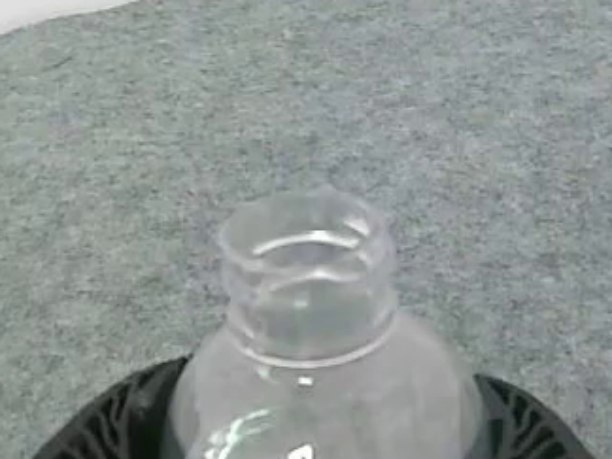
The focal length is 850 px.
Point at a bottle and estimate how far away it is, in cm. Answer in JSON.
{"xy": [327, 452], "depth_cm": 10.6}
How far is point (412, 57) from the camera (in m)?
0.378
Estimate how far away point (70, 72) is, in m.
0.384
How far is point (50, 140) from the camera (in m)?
0.355
